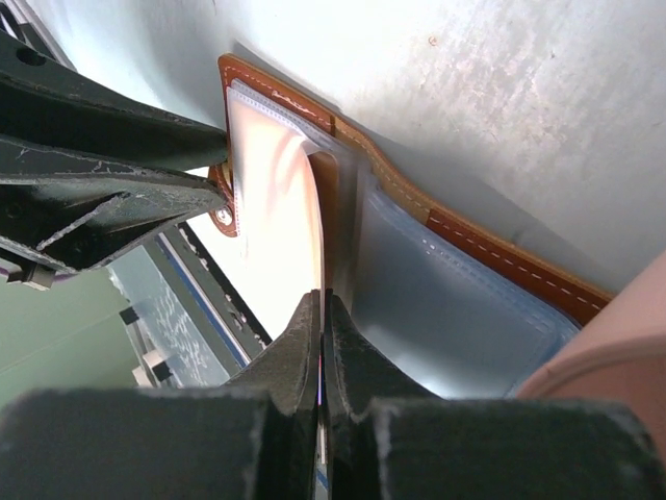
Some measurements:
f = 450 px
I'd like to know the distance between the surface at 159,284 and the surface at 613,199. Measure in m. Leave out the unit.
0.437
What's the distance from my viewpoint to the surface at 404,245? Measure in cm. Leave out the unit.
11.9
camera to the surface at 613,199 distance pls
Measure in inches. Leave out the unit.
3.1
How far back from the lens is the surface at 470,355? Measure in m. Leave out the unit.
0.114
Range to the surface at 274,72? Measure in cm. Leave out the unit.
14.2
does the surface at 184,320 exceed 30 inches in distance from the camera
no
